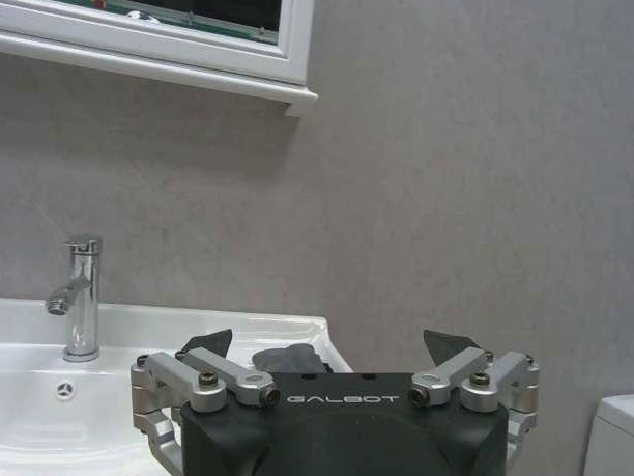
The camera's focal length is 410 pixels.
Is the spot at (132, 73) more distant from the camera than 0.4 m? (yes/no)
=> yes
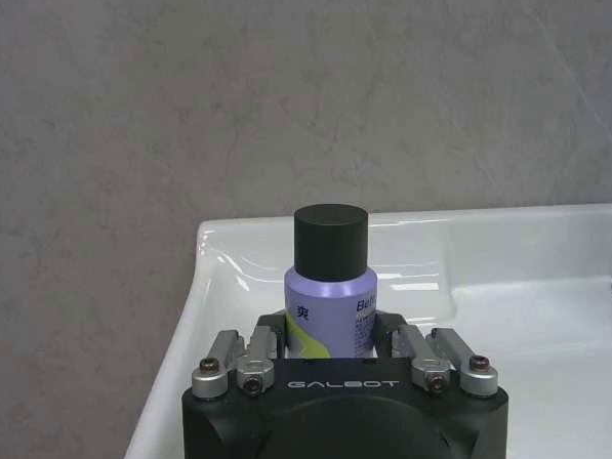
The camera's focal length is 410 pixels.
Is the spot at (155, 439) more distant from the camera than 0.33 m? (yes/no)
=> no
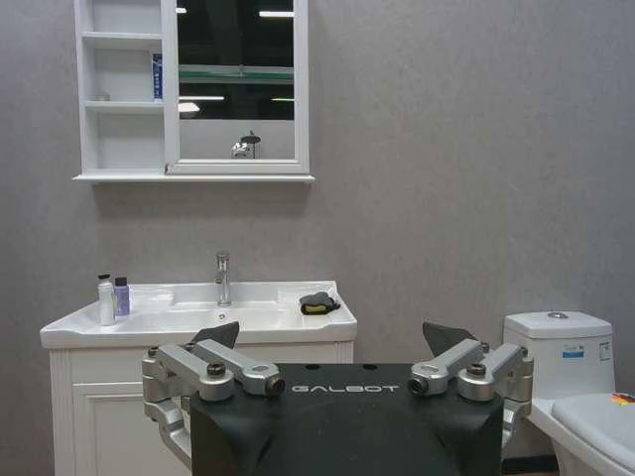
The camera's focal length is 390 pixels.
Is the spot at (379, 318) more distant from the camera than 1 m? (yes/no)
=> yes
